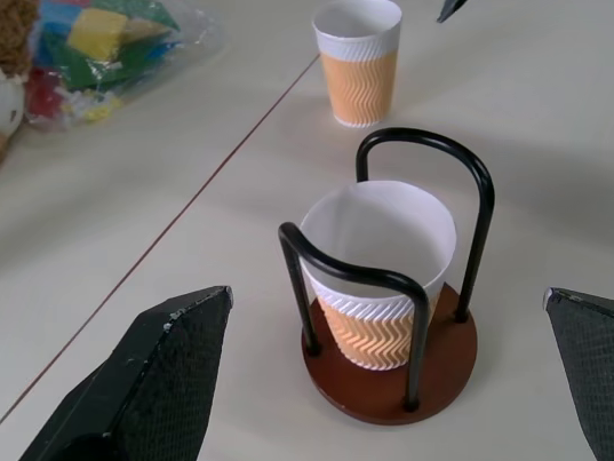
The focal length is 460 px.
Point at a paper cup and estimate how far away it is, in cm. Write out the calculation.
Pixel: (357, 28)
Edges: (323, 61), (396, 61)
Span in pixels = 396 − 323 = 73 px
Real span ≈ 5.6 cm
Distance = focal length × real span ÷ span in pixels = 460 × 5.6 ÷ 73 = 35.3 cm
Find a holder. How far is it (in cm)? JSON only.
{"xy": [369, 396], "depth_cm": 23.3}
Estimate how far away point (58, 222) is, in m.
0.334
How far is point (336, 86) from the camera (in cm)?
35.8
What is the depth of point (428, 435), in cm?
22.9
